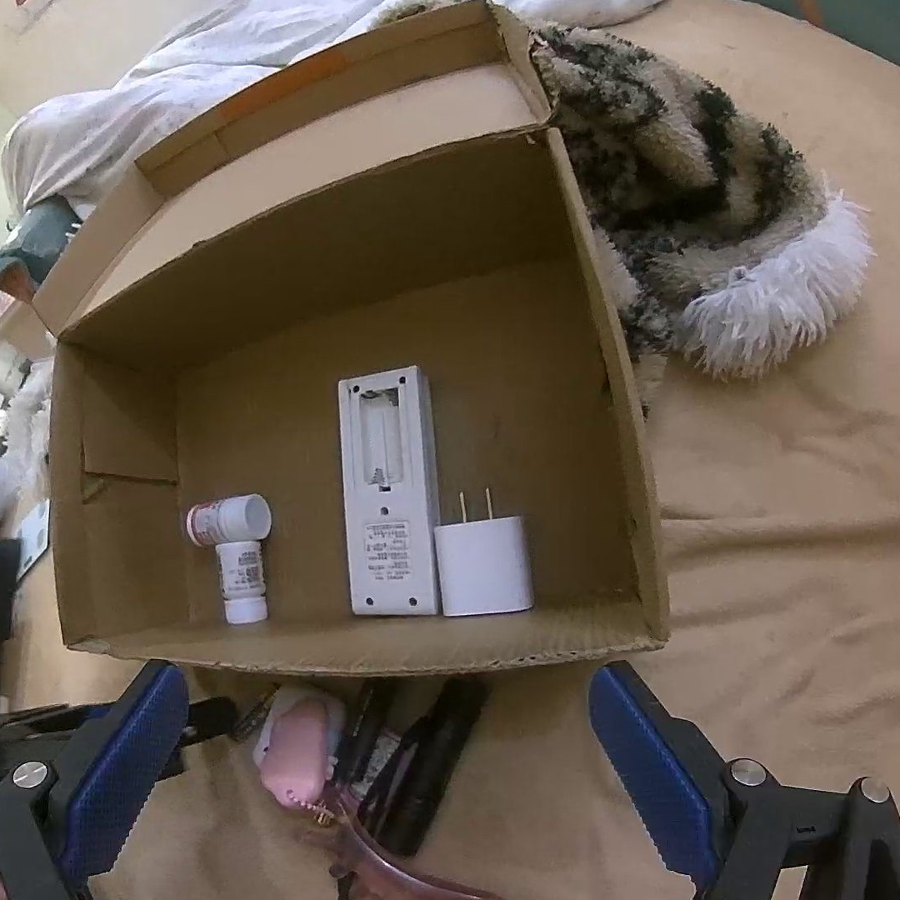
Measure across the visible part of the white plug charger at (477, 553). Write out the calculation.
Physical span ≈ 4.0 cm
Edge pixels: (437, 558), (526, 547)
Span in the image = √((526 - 437)² + (558 - 547)²) = 90 px
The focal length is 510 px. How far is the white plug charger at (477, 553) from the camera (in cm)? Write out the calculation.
Depth = focal length × physical span / span in the image = 510 × 4.0 / 90 = 22.7 cm
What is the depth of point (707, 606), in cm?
19.2
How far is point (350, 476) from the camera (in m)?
0.255
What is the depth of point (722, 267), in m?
0.210
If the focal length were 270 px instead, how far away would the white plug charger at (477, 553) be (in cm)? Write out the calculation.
Depth = focal length × physical span / span in the image = 270 × 4.0 / 90 = 12.0 cm
